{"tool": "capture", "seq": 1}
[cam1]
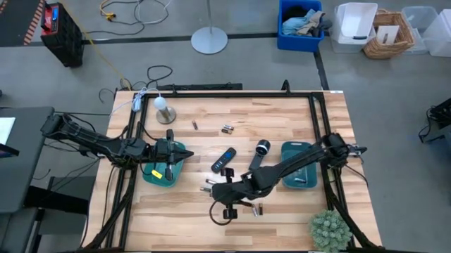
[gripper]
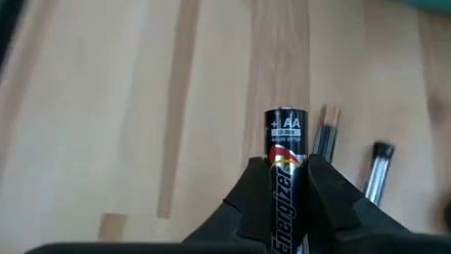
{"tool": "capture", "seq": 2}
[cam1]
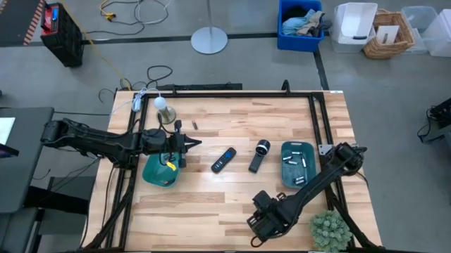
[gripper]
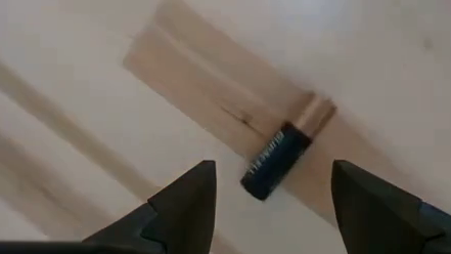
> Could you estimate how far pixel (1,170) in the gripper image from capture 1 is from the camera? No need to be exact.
0.24 m
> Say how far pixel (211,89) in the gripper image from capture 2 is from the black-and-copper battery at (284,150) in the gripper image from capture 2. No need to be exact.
0.04 m
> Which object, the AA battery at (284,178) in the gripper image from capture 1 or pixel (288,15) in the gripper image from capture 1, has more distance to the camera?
pixel (288,15) in the gripper image from capture 1
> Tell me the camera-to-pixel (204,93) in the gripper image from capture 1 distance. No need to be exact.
0.25 m
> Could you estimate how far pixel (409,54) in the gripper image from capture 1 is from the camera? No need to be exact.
0.25 m
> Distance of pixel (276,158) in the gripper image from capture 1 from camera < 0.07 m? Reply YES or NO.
NO
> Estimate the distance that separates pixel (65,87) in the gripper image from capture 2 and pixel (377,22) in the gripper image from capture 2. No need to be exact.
0.14 m
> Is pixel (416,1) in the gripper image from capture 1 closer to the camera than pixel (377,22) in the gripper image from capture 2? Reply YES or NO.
NO
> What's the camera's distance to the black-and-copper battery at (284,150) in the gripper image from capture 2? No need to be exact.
0.13 m
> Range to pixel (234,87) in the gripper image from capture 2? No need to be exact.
0.14 m
